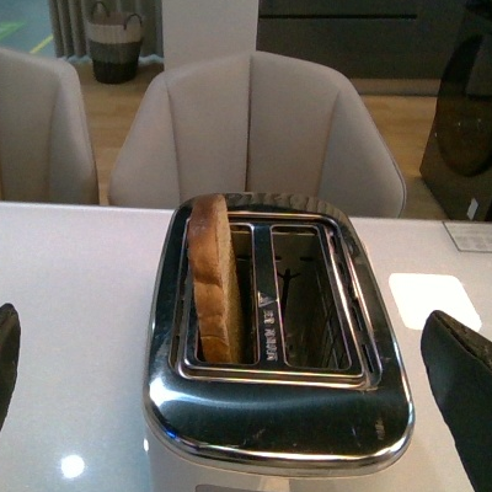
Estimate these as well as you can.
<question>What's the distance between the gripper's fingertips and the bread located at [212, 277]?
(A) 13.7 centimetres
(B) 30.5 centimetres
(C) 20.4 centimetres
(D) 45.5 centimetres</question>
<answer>C</answer>
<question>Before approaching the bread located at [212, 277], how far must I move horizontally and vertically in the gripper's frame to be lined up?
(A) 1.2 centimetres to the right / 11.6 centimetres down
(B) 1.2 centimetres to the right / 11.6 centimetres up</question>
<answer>A</answer>
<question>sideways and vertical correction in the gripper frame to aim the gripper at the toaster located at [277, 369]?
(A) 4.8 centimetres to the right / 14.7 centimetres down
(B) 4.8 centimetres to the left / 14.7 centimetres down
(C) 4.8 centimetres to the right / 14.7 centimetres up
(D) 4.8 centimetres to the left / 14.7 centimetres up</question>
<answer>A</answer>
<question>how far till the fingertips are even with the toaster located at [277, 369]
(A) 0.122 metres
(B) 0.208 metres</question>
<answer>A</answer>
